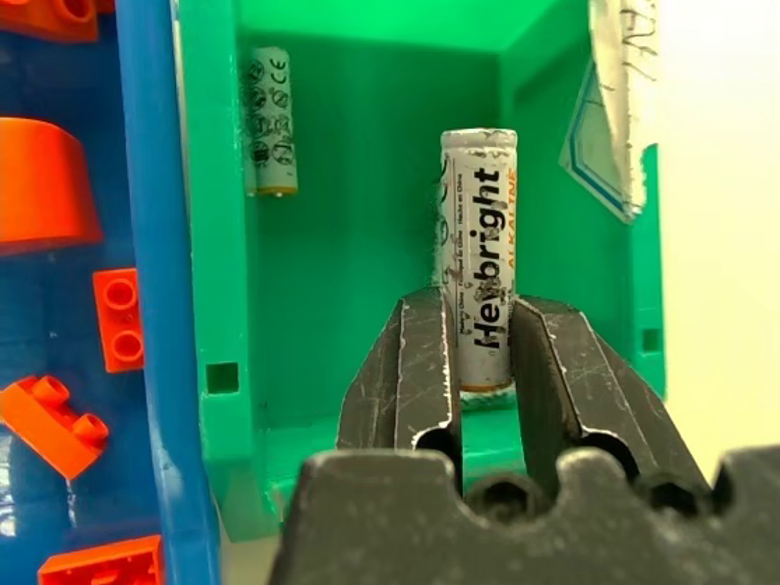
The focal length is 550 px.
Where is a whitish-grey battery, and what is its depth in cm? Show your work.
Pixel: (478, 182)
Edges: (474, 391), (478, 129)
Span in the image = √((478 − 474)² + (391 − 129)²) = 262 px
Real span ≈ 4.7 cm
Distance = focal length × real span / span in the image = 550 × 4.7 / 262 = 9.9 cm
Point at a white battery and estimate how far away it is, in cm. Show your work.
Pixel: (270, 116)
Edges: (265, 46), (275, 194)
Span in the image = √((275 − 265)² + (194 − 46)²) = 148 px
Real span ≈ 4.9 cm
Distance = focal length × real span / span in the image = 550 × 4.9 / 148 = 18.2 cm
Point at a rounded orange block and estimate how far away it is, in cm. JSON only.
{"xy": [46, 207], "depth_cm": 15.1}
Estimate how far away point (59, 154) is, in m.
0.155
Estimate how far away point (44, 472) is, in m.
0.171
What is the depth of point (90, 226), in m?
0.165
